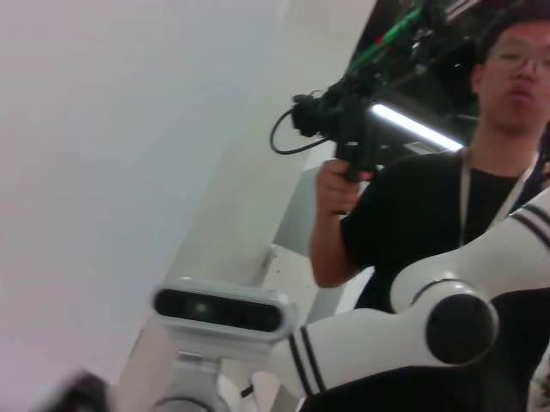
Query: Give me the range from the camera to the person at (447,197). Answer in millimeters. Roughly is fine.
Result: Roughly 895 millimeters
Query: How far is the spot at (531,100) away from the person at (447,197)? Answer in millimeters. Roughly is fine.
Result: Roughly 199 millimeters
Query: Where along the depth axis is the spot at (457,50), counting from the camera? Answer in millimeters. Roughly is fine.
Result: Roughly 1074 millimeters
